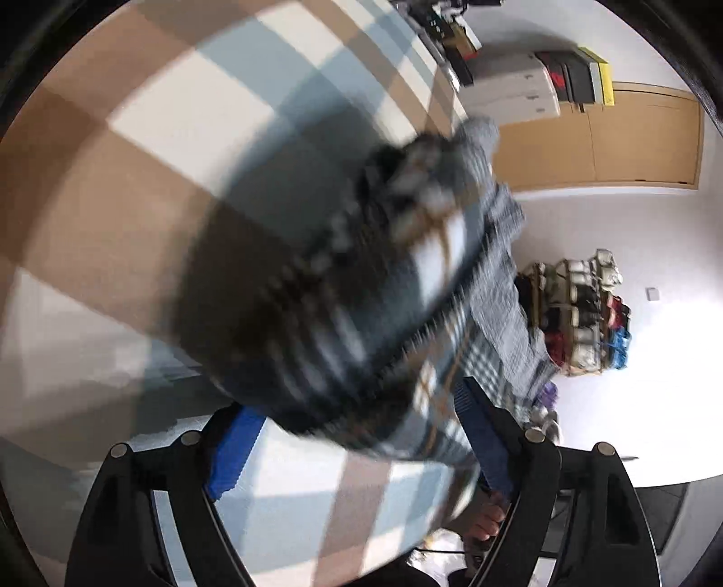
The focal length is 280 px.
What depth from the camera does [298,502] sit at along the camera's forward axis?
133mm

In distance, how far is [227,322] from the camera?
0.359 ft

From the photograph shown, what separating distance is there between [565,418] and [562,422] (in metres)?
0.032

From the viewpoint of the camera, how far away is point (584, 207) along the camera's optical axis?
4.994 feet

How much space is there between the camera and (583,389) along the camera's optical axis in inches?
47.03

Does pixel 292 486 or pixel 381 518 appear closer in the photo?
pixel 292 486

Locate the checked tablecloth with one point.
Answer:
(149, 149)

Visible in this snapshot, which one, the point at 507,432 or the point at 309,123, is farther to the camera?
the point at 309,123

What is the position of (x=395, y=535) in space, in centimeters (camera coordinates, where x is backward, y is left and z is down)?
(-22.4, -3.6, 24.5)

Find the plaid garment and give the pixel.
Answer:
(361, 289)

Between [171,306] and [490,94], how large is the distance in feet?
4.949

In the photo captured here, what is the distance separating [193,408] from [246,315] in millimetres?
48

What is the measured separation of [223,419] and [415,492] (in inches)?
10.11

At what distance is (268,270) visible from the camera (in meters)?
0.125

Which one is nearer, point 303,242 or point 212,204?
point 212,204

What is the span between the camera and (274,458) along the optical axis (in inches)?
4.88

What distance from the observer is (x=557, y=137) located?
1320 mm

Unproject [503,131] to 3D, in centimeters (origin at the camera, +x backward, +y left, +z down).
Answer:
(-150.1, -100.5, -125.8)

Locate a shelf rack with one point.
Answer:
[583,311]

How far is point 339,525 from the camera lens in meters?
0.159
